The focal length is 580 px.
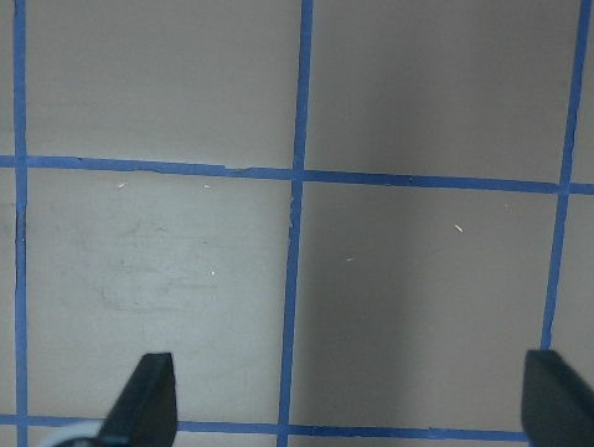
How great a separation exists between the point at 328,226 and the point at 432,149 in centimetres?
11.5

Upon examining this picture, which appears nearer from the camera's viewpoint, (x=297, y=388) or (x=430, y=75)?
(x=430, y=75)

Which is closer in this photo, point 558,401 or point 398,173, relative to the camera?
point 558,401

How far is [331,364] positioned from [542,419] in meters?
0.42

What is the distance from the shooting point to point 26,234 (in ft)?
1.69

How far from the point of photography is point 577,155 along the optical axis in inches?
20.32

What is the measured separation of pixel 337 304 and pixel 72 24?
1.096ft

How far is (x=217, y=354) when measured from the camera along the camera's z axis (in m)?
0.53

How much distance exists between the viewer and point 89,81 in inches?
19.61

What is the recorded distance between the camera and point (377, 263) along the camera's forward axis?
0.53 m

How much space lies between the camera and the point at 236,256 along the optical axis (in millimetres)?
522

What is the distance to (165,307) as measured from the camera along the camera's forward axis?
52.7cm

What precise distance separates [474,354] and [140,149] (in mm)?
356

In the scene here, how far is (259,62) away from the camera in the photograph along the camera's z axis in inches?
19.64

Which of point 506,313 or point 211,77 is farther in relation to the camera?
point 506,313

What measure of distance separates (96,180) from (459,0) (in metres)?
0.35

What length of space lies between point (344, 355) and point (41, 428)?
0.29 meters

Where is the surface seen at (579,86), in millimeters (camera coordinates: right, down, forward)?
(250, -121, 508)

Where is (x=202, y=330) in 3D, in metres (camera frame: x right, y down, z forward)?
(-0.086, 0.098, 0.531)

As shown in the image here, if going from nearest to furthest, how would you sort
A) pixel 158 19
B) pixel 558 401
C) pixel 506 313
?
pixel 558 401, pixel 158 19, pixel 506 313

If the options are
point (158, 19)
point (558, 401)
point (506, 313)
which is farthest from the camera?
point (506, 313)

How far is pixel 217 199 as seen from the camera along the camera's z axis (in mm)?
515

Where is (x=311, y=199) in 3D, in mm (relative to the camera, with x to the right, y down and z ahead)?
(13, -22, 516)
